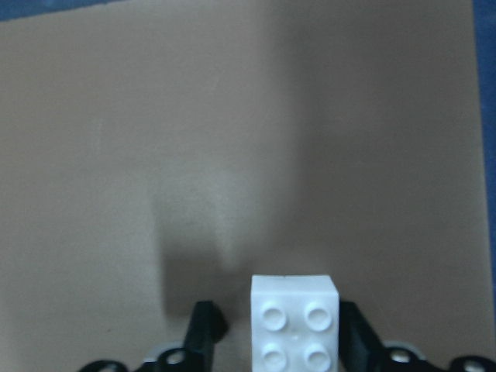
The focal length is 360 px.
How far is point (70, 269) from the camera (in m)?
0.157
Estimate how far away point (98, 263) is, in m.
0.156
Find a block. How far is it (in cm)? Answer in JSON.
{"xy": [295, 309], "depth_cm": 13.5}
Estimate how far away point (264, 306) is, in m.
0.135
